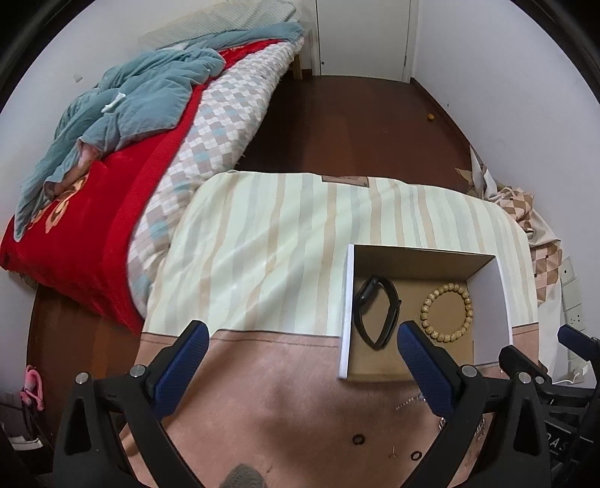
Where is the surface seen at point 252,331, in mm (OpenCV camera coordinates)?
(-52, 82, 231)

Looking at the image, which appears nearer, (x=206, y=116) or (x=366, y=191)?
(x=366, y=191)

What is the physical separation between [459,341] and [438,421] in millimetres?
100

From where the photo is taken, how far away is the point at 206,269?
27.7 centimetres

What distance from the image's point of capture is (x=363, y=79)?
1583 mm

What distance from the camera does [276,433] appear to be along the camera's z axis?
187mm

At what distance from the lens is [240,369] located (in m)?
0.220

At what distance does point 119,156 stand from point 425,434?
2.438 ft

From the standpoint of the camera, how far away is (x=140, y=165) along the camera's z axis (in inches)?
13.13

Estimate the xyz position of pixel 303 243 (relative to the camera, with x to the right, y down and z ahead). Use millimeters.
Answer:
(2, -14, 278)

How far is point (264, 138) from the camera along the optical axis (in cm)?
114.2

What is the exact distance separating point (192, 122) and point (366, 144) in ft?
3.005

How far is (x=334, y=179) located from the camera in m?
0.336

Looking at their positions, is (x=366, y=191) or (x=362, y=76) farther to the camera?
(x=362, y=76)

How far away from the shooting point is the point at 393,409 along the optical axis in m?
0.191

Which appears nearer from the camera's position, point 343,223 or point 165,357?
point 165,357

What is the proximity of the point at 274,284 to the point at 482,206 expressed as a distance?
0.358 m

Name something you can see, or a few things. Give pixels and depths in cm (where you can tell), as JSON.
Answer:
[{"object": "earring", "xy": [393, 452]}, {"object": "open cardboard box", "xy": [347, 312], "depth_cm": 17.9}, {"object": "black smart band", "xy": [375, 315]}, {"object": "wooden bead bracelet", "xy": [446, 314]}, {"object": "red cover", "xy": [94, 225]}, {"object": "small dark ring", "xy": [358, 438]}]
